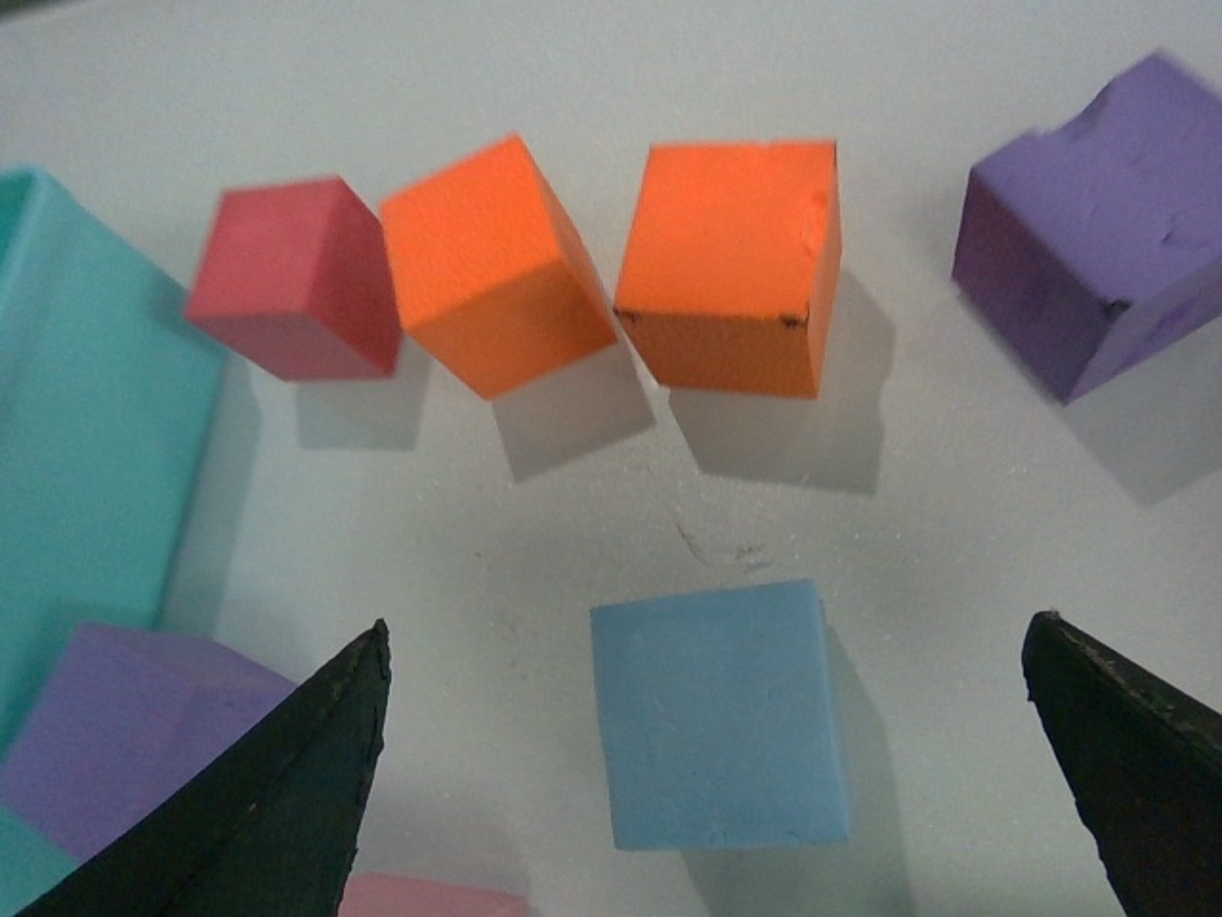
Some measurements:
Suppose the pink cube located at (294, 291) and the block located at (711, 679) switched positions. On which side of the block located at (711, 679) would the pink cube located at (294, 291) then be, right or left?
right

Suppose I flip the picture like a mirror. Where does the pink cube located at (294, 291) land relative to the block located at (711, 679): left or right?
right

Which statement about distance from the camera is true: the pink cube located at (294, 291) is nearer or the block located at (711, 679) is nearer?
the block is nearer

